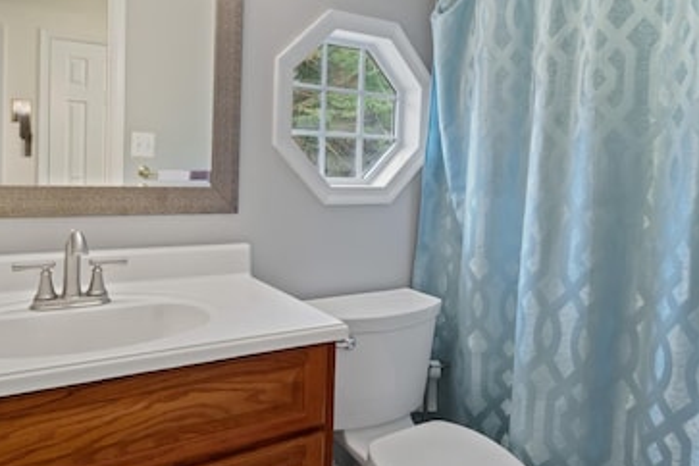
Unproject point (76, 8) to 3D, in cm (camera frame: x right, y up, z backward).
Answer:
(-70, 58, -140)

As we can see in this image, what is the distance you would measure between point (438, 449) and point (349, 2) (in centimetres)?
140

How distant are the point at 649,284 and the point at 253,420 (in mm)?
1001

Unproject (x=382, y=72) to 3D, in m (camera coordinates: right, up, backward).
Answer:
(0.12, 0.60, -2.00)

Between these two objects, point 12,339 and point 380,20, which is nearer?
point 12,339

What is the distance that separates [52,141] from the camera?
1.41 metres

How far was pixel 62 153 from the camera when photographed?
1.42 meters

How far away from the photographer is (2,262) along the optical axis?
1.34 m

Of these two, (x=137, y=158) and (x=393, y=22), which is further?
(x=393, y=22)

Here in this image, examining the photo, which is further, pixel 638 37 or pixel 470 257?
pixel 470 257

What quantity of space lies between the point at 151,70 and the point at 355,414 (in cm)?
115

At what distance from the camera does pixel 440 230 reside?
2.00 meters

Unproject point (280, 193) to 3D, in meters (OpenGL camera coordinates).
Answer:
(-0.22, 0.13, -1.75)

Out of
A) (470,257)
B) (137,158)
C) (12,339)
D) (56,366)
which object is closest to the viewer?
(56,366)

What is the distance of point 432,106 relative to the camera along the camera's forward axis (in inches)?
79.1

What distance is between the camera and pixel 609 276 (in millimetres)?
1448

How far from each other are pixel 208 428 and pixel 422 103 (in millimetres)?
1360

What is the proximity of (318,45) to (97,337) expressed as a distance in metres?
1.05

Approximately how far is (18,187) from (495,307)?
55.1 inches

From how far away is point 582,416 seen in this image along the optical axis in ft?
4.91

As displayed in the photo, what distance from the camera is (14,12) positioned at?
52.6 inches

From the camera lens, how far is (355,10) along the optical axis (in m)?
1.79

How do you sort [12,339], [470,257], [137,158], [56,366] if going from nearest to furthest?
[56,366], [12,339], [137,158], [470,257]
